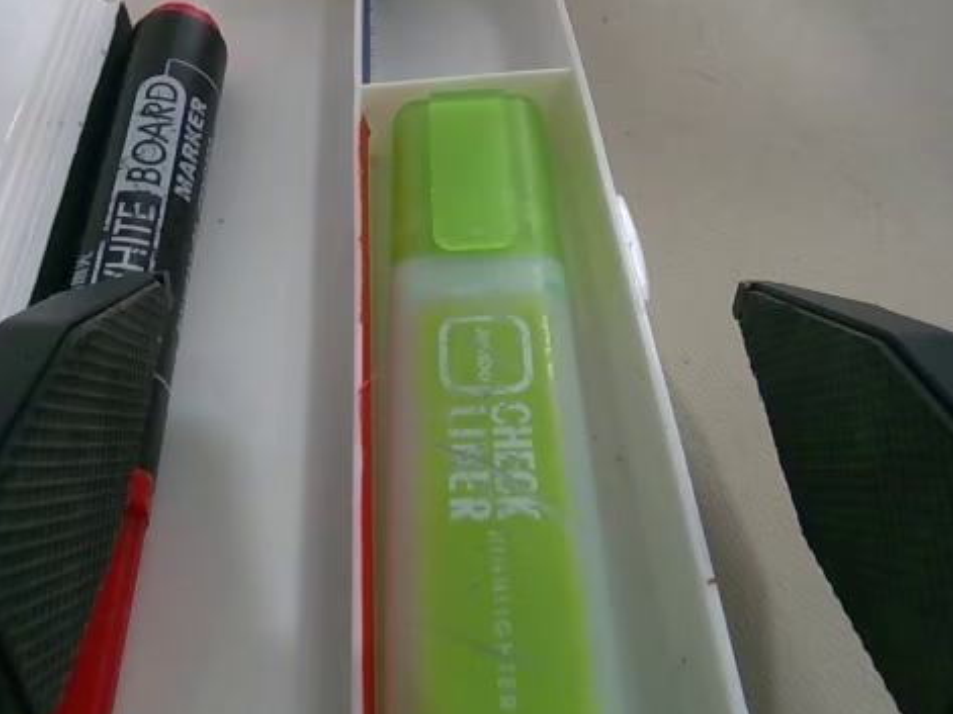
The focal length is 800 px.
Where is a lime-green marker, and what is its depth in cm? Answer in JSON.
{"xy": [494, 619], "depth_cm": 8.8}
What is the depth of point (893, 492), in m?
0.072
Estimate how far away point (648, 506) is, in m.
0.101
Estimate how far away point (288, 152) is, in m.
0.148
